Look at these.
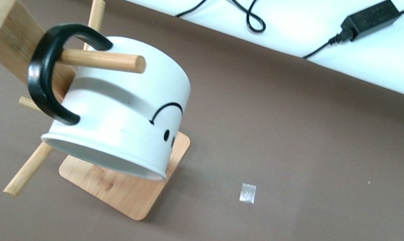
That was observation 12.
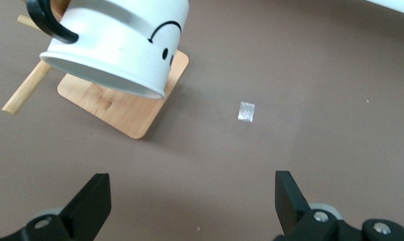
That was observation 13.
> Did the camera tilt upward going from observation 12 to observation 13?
no
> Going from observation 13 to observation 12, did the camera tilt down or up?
up
